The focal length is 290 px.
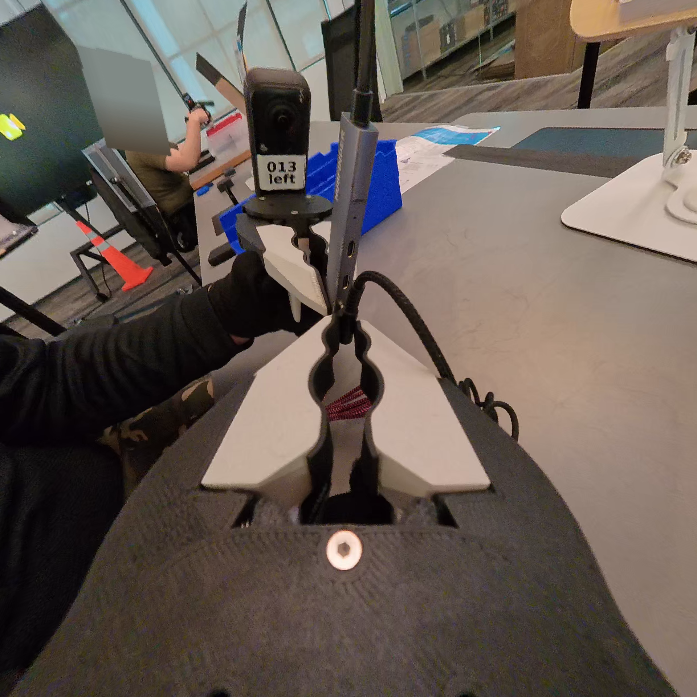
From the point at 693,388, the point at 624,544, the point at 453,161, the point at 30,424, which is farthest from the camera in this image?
the point at 453,161

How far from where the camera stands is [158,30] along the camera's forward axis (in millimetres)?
3445

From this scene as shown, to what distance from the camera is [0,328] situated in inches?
21.22

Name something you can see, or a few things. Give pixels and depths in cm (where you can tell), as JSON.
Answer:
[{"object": "grey table", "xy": [528, 302], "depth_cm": 29.4}, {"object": "black braided usb-c cable", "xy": [400, 305]}]

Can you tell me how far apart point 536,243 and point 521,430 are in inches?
9.40

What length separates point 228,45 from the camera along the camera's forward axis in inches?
147.06

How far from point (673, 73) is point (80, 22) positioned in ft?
17.895

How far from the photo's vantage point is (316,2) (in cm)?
380.9

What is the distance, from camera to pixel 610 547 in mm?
166

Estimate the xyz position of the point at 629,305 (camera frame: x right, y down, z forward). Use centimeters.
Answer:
(24.2, -3.7, 25.2)

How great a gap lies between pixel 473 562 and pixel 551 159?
0.586 m

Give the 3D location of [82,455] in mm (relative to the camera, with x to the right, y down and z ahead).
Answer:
(-294, 118, 324)

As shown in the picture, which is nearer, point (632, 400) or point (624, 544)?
point (624, 544)

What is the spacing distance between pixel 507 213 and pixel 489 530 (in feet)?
1.480

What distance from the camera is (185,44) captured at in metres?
3.591

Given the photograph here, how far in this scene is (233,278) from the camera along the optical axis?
11.44 inches

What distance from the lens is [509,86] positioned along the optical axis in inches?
108.62

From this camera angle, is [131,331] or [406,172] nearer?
[131,331]
